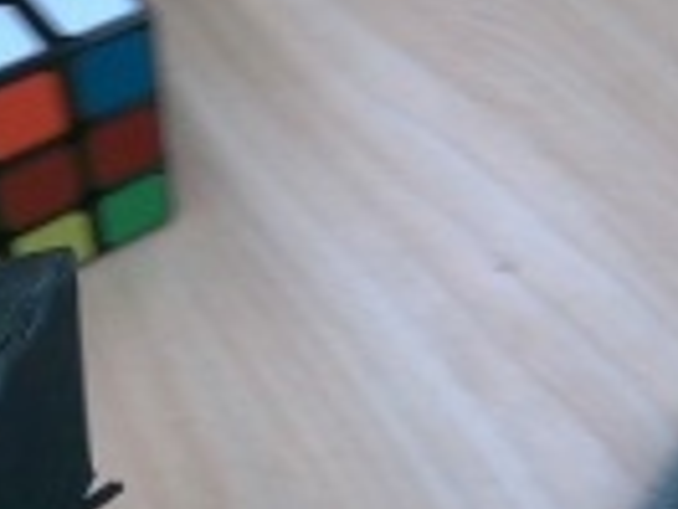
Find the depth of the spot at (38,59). 7.4 in
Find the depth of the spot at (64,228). 8.6 in
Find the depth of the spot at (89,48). 7.6 in
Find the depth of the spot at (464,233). 9.4 in
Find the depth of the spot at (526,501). 8.0 in
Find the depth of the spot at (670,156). 10.1 in
